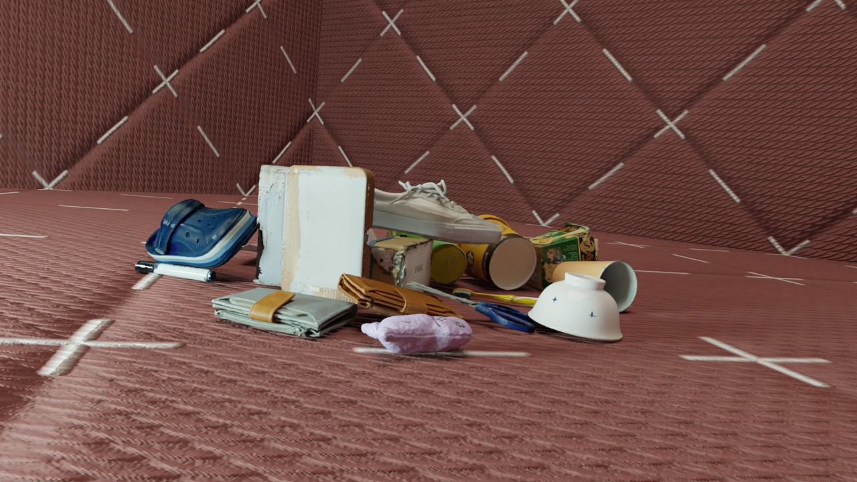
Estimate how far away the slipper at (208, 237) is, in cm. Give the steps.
Edge pixels: (145, 248), (256, 217)
Real span parallel to the image plane ~ 17.2 cm
Span in the image = sqrt((256 - 145)**2 + (248 - 217)**2) = 115 px
Focal length ~ 610 px
Depth = focal length * real span / span in the image = 610 * 17.2 / 115 = 91.2 cm
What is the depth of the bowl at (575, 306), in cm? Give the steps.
Edge pixels: (528, 312), (622, 335)
Real span parallel to the image plane ~ 12.2 cm
Span in the image = sqrt((622 - 528)**2 + (335 - 312)**2) = 97 px
Depth = focal length * real span / span in the image = 610 * 12.2 / 97 = 76.7 cm
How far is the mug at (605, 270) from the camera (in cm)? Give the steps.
Edge pixels: (558, 264), (634, 298)
Real span parallel to the image plane ~ 13.0 cm
Span in the image = sqrt((634 - 558)**2 + (298 - 264)**2) = 83 px
Depth = focal length * real span / span in the image = 610 * 13.0 / 83 = 95.5 cm
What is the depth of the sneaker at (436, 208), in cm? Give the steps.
Edge pixels: (373, 212), (501, 230)
Real span parallel to the image plane ~ 20.3 cm
Span in the image = sqrt((501 - 373)**2 + (230 - 212)**2) = 129 px
Depth = focal length * real span / span in the image = 610 * 20.3 / 129 = 96.0 cm
